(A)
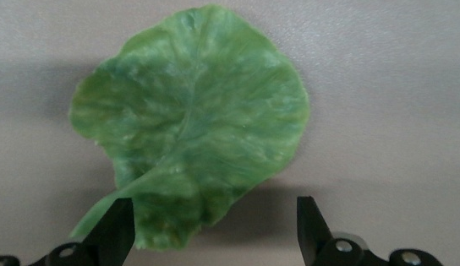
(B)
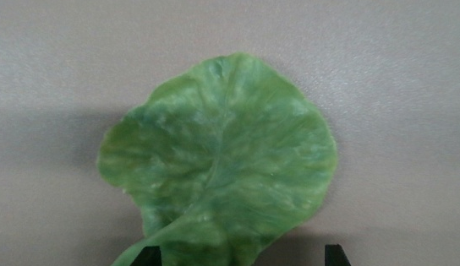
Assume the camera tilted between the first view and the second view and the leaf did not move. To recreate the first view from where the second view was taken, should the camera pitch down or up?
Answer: Down.
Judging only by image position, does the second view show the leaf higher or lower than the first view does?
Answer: Lower.
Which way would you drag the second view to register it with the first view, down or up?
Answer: Up.
